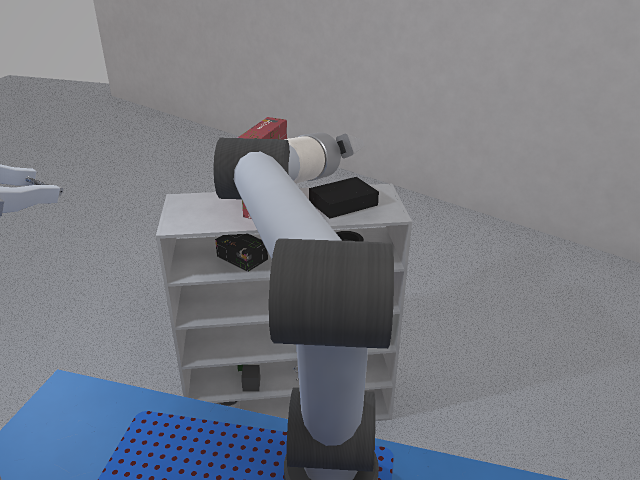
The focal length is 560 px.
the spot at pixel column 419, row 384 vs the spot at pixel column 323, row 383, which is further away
spot at pixel column 419, row 384
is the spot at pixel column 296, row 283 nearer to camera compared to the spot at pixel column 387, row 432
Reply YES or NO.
YES
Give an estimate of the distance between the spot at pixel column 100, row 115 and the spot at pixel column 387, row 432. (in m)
3.81
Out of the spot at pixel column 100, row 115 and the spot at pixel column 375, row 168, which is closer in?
spot at pixel column 375, row 168
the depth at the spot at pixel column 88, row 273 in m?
2.65
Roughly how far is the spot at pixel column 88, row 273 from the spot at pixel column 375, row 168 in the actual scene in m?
1.80
